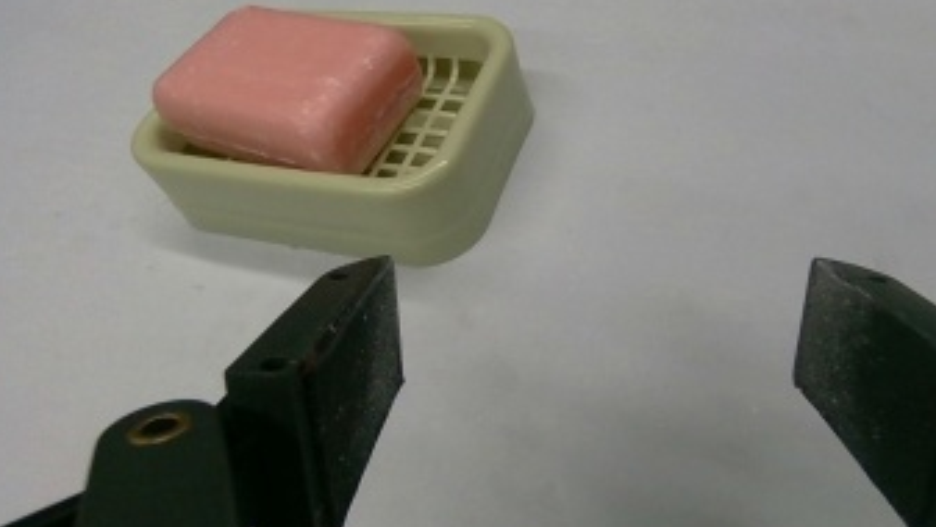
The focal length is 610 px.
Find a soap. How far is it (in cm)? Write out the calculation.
Pixel: (290, 90)
Opposite edges: (167, 71), (412, 107)
Size in pixels = √((412 − 167)² + (107 − 71)²) = 248 px
Actual size ≈ 8.0 cm
Distance from the camera = focal length × actual size / size in pixels = 610 × 8.0 / 248 = 19.7 cm
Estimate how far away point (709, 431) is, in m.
0.150
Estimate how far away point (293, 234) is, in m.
0.199
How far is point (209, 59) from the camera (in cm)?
19.6
